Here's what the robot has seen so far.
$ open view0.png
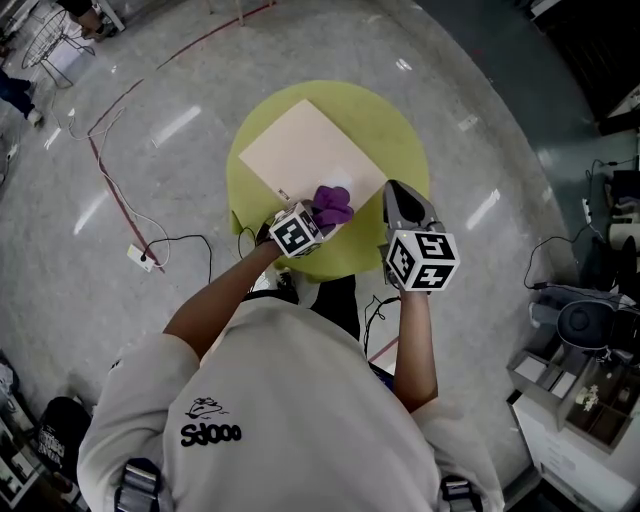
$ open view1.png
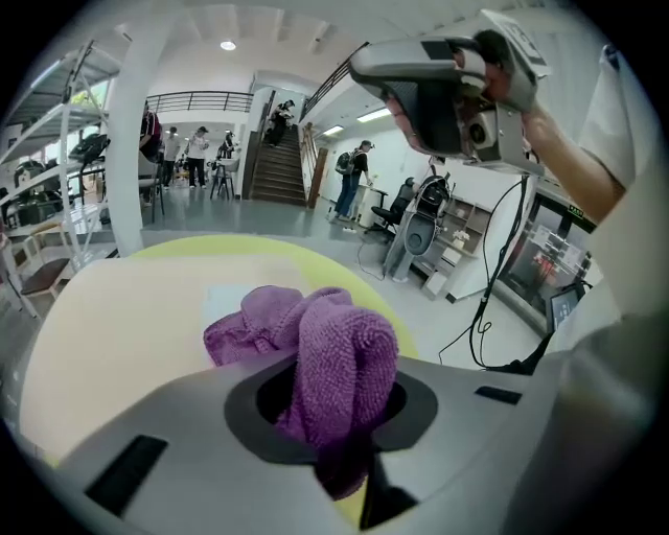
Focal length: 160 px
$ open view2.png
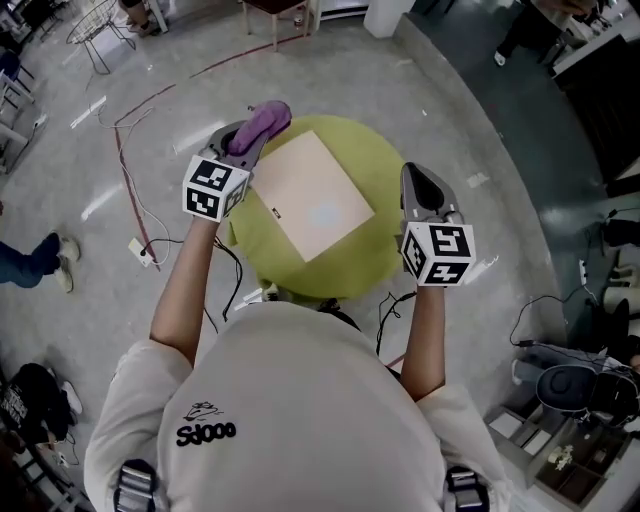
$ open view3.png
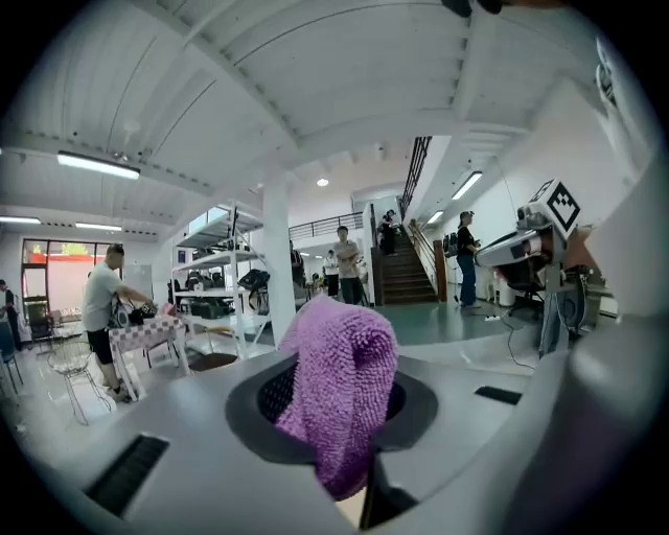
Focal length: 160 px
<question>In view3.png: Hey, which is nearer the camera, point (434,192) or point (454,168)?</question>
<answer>Point (454,168), I think.</answer>
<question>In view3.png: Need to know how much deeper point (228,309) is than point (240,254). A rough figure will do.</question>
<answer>By about 0.5 m.</answer>
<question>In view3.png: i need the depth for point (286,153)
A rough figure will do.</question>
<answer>I'd say 1.8 m.</answer>
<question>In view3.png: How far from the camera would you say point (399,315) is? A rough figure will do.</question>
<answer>It's 2.5 m away.</answer>
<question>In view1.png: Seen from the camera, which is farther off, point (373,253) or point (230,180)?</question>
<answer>Point (230,180) is farther.</answer>
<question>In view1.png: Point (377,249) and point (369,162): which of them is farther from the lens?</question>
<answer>It's point (369,162).</answer>
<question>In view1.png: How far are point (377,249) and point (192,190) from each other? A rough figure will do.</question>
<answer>4.1 m</answer>
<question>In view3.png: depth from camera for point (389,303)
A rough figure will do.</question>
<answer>3.4 m or so.</answer>
